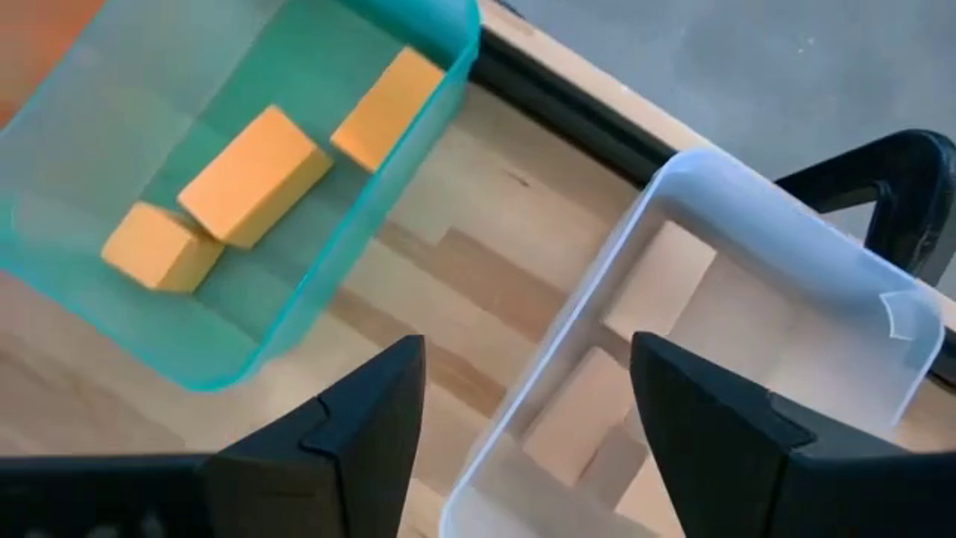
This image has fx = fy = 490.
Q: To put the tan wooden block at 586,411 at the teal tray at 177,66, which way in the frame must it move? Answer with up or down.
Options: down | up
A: up
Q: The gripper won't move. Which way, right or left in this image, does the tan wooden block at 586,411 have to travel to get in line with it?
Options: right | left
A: left
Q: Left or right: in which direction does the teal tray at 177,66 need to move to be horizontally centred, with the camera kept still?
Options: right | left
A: right
